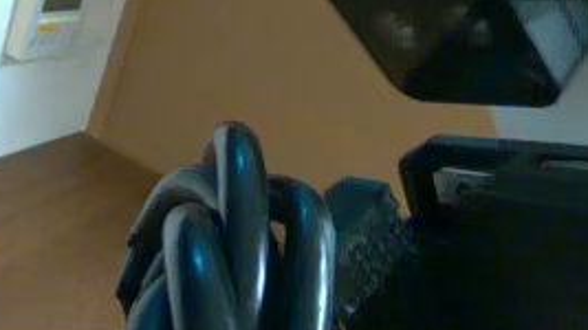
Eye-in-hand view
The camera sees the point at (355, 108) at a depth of 94.5 cm.
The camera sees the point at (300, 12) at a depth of 94.4 cm.
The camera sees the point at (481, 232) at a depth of 16.3 cm.
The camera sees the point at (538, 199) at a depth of 14.7 cm.
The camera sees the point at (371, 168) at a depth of 95.4 cm.
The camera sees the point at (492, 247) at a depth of 16.2 cm.
